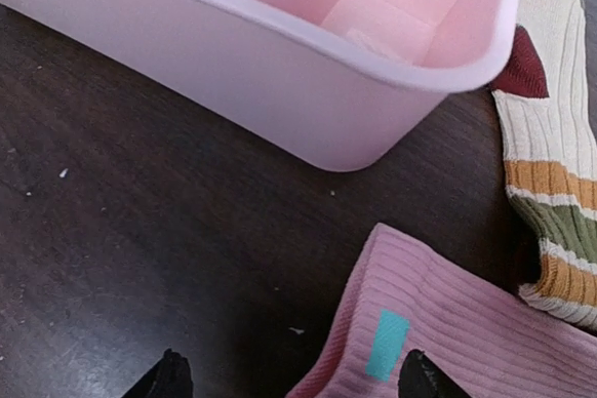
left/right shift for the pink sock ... 11 cm to the right.
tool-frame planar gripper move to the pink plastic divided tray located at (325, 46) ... 1 cm to the right, 9 cm up.
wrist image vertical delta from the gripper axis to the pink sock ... 3 cm down.
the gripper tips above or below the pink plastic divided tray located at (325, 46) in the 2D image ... Below.
